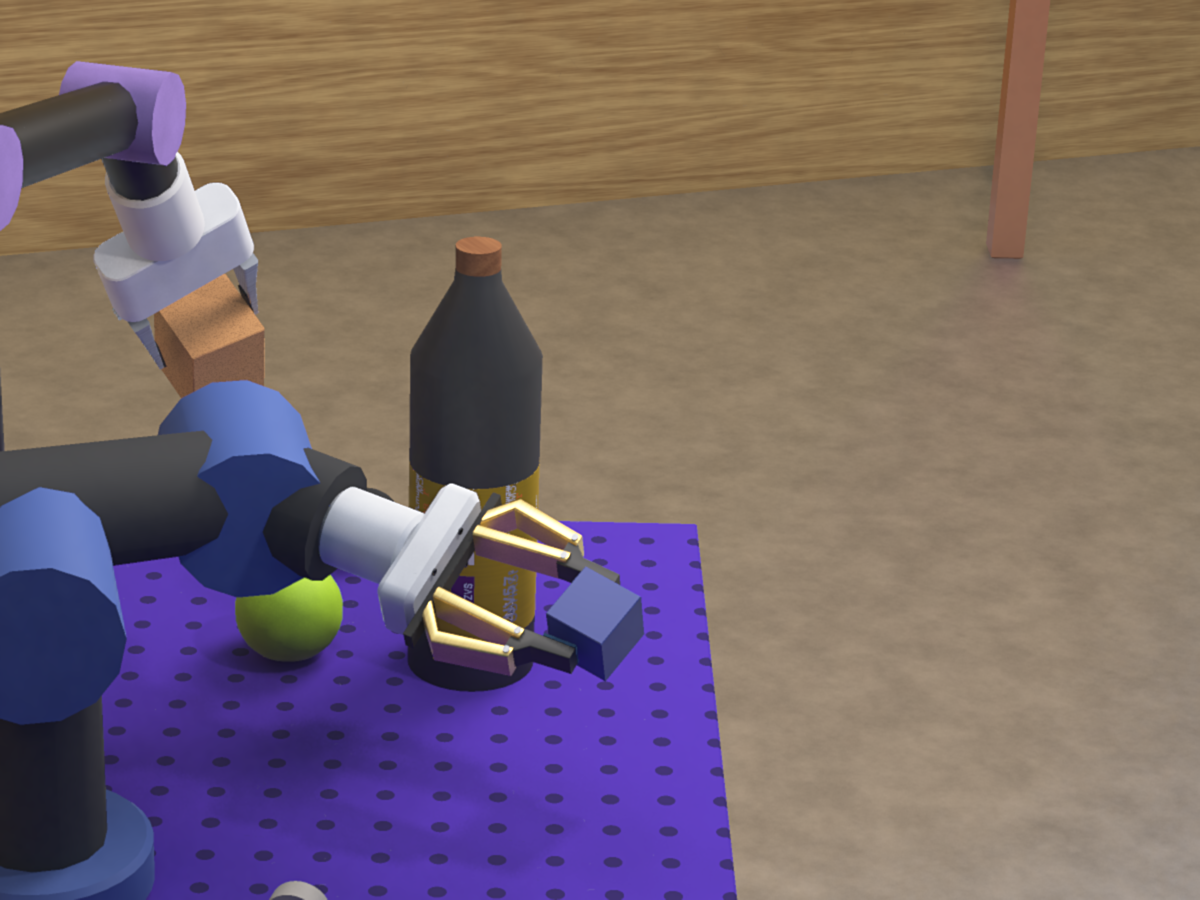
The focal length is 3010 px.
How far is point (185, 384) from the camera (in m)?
2.349
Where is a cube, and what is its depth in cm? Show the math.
Location: (597, 622)
Edges: (563, 594), (631, 649)
Apparent size = √((631 - 563)² + (649 - 594)²) = 87 px
Actual size ≈ 5.5 cm
Distance = focal length · actual size / apparent size = 3010 · 5.5 / 87 = 190.3 cm
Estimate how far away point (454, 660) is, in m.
1.837
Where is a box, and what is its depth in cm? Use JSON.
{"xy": [210, 338], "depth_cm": 232.1}
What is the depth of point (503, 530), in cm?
189.6
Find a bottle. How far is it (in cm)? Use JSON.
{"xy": [476, 439], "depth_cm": 197.3}
